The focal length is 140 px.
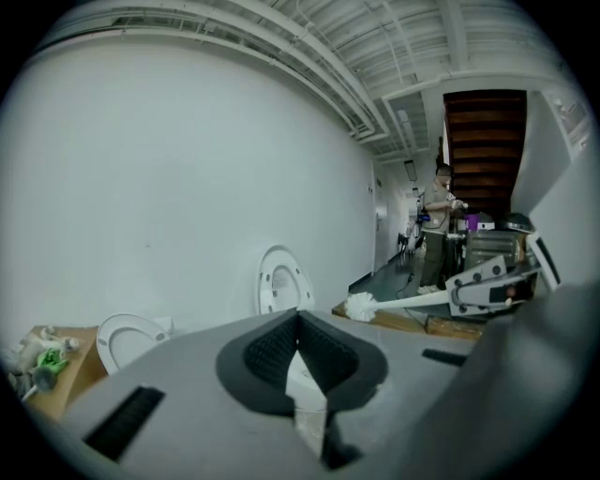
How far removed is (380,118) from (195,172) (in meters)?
2.121

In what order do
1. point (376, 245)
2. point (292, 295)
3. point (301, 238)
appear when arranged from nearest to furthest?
point (292, 295)
point (301, 238)
point (376, 245)

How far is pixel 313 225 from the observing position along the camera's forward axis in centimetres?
124.9

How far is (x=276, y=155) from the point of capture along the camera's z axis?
95.6cm

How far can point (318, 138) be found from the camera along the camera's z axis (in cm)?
127.0

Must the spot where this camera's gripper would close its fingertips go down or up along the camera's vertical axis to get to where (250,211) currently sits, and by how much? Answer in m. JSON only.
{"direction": "up", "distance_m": 0.235}

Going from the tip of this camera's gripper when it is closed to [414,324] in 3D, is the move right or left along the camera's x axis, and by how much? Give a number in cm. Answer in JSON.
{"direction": "right", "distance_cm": 114.7}

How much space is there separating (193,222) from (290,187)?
0.713 meters

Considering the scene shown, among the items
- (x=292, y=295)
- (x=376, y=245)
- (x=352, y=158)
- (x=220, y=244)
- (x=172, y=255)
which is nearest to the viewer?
(x=172, y=255)

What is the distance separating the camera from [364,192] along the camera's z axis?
2032 mm

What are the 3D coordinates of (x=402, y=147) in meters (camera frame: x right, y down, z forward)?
(1.986, -1.778, 2.064)

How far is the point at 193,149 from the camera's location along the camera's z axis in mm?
594

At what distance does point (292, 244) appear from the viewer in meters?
1.097

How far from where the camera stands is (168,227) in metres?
0.553

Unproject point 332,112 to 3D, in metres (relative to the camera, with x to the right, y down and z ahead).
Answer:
(0.440, -1.692, 1.460)

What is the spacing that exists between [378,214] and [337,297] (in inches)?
71.70

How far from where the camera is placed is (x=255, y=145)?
0.842 meters

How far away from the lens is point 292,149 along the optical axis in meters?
1.053

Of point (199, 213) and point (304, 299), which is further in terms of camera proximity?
point (304, 299)

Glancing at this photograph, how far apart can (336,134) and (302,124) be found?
0.620m

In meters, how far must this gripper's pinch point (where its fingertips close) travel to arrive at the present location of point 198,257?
0.774

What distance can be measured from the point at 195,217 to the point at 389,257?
3920 mm

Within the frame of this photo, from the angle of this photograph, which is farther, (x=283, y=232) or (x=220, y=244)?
(x=283, y=232)

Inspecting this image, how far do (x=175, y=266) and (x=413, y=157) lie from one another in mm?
4192

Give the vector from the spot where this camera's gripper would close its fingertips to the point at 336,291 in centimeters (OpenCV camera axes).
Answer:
(42.2, 53.7, 144.7)

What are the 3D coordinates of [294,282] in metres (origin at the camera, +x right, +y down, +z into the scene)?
(-0.028, 0.292, 0.948)

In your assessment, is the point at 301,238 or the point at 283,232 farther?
the point at 301,238
